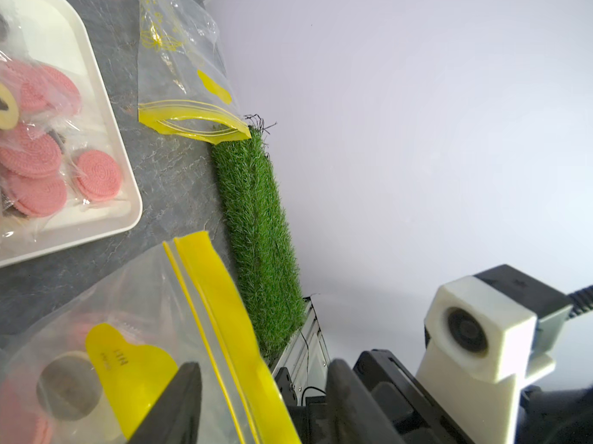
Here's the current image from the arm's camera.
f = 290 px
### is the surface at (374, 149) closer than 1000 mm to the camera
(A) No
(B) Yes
B

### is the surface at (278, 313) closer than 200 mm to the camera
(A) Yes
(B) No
B

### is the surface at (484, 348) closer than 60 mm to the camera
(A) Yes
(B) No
B

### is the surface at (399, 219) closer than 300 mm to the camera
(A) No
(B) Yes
A

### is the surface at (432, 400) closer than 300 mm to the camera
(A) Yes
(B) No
A

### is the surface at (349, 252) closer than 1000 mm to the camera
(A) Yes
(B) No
A

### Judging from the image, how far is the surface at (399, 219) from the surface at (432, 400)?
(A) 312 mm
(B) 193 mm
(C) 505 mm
C

